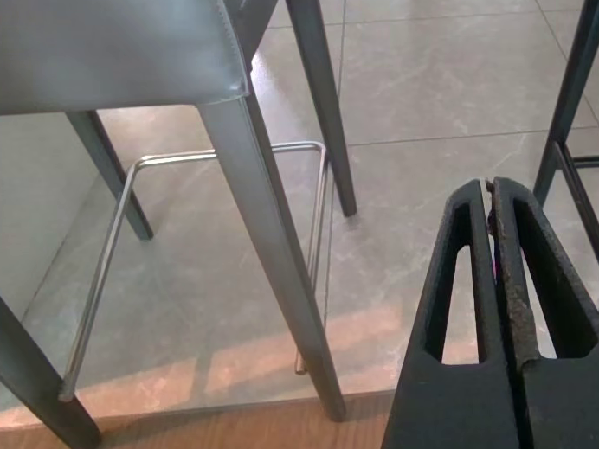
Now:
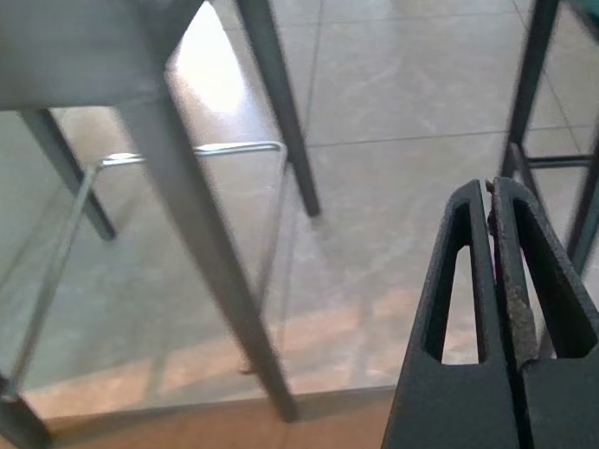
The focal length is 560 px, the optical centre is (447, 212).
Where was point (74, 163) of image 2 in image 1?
[117, 163]
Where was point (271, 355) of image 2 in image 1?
[327, 354]
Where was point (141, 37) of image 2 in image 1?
[232, 36]
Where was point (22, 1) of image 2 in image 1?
out of view
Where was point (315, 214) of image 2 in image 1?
[352, 213]
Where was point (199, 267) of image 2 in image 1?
[268, 266]
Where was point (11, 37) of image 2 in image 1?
[112, 34]
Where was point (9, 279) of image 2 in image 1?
[49, 278]
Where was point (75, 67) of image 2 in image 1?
[171, 64]
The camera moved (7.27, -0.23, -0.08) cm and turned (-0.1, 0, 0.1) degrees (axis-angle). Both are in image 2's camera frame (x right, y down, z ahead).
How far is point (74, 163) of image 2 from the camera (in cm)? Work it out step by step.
In image 1: (117, 163)
Lens distortion: small
With the camera's turn undone = (117, 163) rotated by (0.1, 0, -0.1) degrees = (117, 163)
Shift in x = 117 - 74 = 43 px
Pixels from centre = 117 - 447 = -330 px
Depth = (focal length * move right - pixels from centre * move ahead) / shift = (560 * 7.27 - (-330) * (-0.08)) / 43 = (4071.2 - 26.4) / 43 = 4044.8 / 43 = 94.1 cm
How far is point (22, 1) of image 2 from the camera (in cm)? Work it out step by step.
In image 1: out of view, so can't triangulate
Estimated depth ~ 37.7 cm
